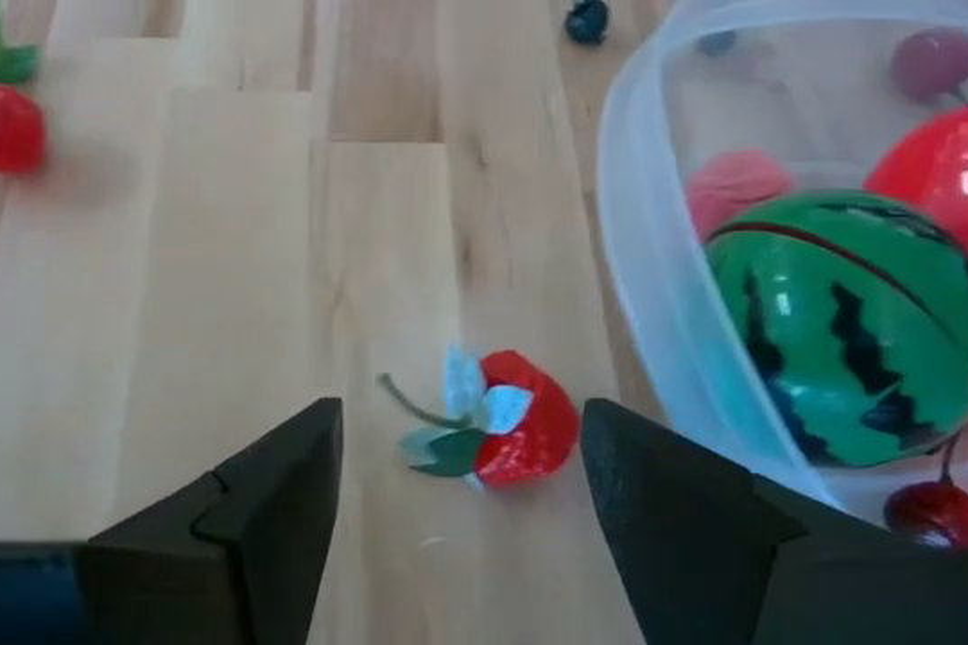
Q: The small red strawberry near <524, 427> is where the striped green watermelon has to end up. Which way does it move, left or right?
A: Left.
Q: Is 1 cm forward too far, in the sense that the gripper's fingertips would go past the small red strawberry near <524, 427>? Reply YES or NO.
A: NO.
